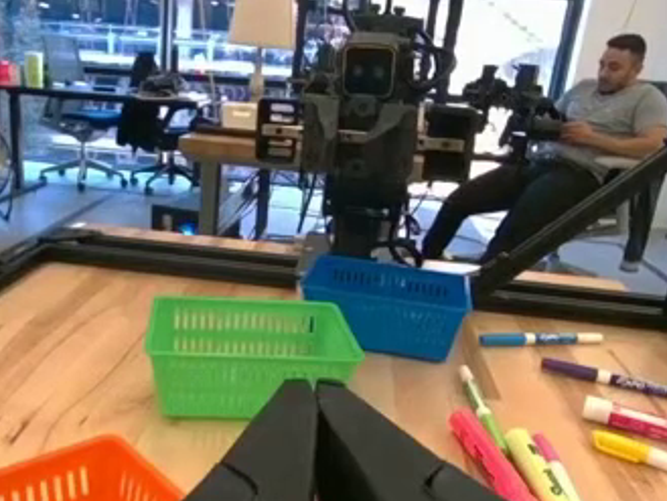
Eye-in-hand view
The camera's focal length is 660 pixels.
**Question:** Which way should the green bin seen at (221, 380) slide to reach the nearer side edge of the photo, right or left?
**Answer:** Left

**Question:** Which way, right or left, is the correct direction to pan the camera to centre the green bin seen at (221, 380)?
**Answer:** Left

